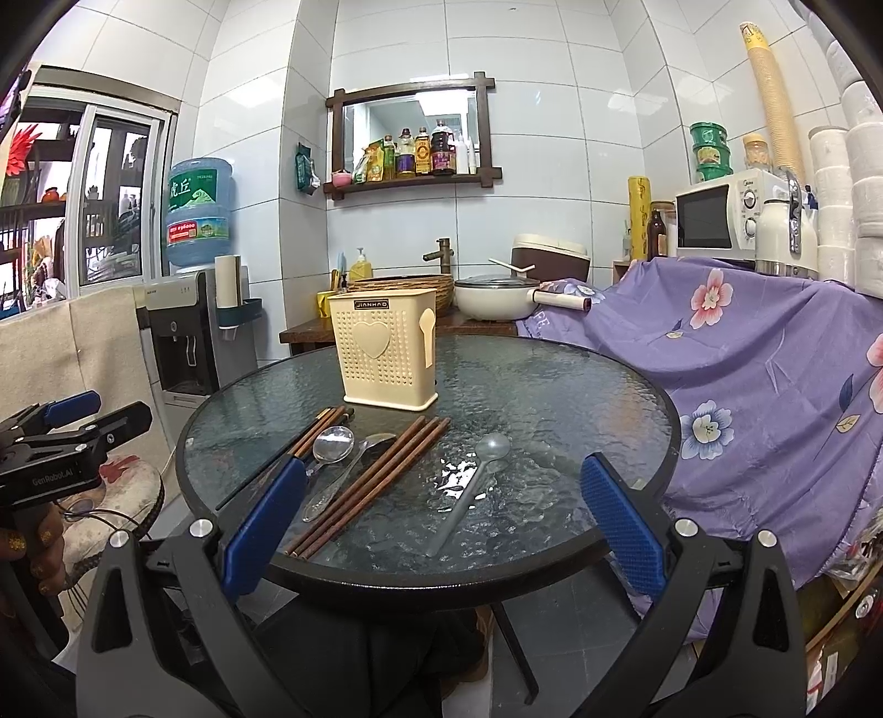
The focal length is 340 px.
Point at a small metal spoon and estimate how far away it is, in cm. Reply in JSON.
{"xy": [345, 475], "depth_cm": 30.5}
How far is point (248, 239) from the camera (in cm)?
107.9
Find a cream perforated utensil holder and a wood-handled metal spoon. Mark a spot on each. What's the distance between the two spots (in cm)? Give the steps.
Cream perforated utensil holder: pixel (385, 354), depth ≈ 44.8 cm
Wood-handled metal spoon: pixel (333, 445), depth ≈ 33.6 cm
Gap in the image plane ≈ 10.4 cm
Depth gap = 44.8 - 33.6 = 11.2 cm
Distance = √(gap in the image plane² + depth gap²) = √(10.4² + 11.2²) = 15.3 cm
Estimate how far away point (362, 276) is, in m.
1.41
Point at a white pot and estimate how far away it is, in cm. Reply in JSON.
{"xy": [491, 301], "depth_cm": 101.0}
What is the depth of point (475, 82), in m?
1.14
